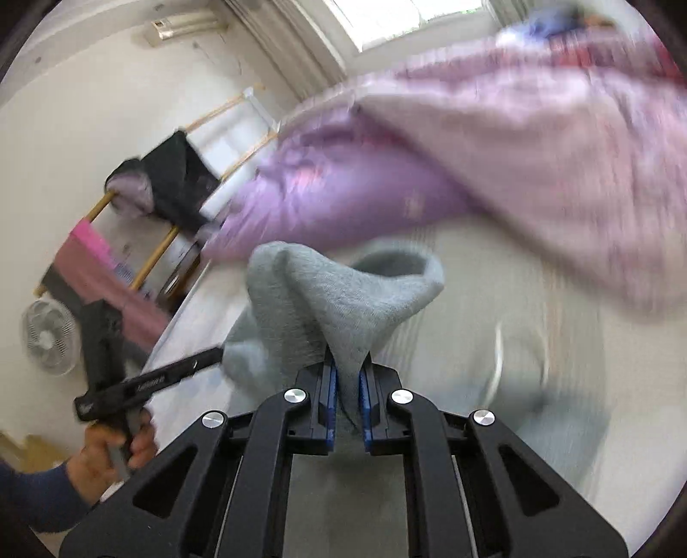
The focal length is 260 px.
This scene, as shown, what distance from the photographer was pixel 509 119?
24.6 centimetres

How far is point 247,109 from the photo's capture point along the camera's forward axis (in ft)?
6.75

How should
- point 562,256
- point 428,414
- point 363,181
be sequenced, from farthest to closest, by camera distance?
1. point 363,181
2. point 562,256
3. point 428,414

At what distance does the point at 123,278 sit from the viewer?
107.3 centimetres

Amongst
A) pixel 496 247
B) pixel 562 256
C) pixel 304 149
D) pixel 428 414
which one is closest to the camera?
pixel 428 414

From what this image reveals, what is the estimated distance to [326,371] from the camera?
9.7 cm

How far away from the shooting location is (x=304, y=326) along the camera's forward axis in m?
0.13

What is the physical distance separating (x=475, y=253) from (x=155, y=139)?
87.50 inches

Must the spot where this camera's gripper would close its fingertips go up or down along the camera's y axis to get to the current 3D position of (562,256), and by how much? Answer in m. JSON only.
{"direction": "up", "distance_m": 0.064}

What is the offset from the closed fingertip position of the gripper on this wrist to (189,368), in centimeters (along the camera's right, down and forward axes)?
(-15.8, 5.3, 10.2)

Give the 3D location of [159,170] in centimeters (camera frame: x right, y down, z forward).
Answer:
(-107.8, -65.0, 119.0)

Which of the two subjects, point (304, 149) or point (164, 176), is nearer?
point (304, 149)

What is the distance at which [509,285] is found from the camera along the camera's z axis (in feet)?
0.90

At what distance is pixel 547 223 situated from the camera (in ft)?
0.74

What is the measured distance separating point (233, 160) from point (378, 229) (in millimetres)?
2090

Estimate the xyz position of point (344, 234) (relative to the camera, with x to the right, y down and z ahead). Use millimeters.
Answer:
(2, -82, 465)

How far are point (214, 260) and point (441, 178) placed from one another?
2.251ft

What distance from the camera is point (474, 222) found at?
348mm

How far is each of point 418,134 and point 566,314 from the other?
1.055ft

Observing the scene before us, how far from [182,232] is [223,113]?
4.346 ft

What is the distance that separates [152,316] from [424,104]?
1.47 metres

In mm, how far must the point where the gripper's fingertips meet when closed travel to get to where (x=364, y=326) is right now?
28

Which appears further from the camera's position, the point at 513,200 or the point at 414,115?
the point at 414,115

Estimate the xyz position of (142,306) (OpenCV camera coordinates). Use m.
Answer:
(-1.054, 0.130, 1.107)

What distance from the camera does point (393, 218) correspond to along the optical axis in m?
0.41

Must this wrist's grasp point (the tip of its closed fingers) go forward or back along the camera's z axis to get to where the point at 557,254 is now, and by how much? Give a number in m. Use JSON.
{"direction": "forward", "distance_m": 0.096}
